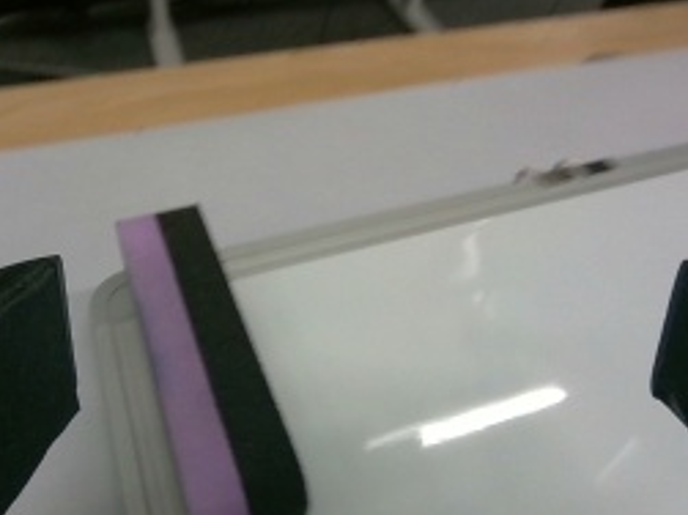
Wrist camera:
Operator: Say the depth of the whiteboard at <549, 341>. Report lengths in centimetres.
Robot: 23.6 cm
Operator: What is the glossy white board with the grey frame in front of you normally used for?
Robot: Writing and drawing with markers
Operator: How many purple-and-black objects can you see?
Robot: You can see one purple-and-black object.
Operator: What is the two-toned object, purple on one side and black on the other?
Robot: A whiteboard eraser
